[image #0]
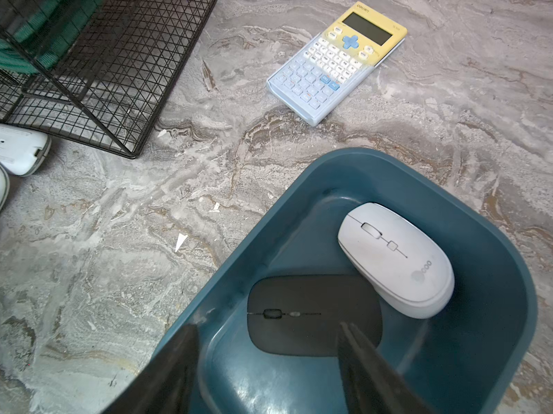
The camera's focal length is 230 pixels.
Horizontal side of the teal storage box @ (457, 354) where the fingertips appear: left
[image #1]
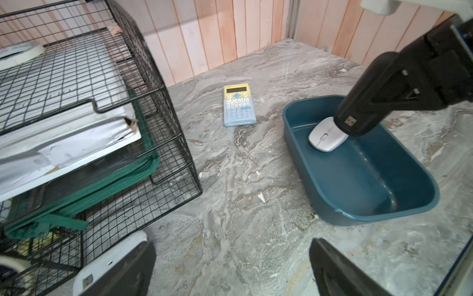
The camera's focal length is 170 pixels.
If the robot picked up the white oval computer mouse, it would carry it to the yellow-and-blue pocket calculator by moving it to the left in the frame.
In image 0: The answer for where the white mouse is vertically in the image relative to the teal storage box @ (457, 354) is up.
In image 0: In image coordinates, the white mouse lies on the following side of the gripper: right.
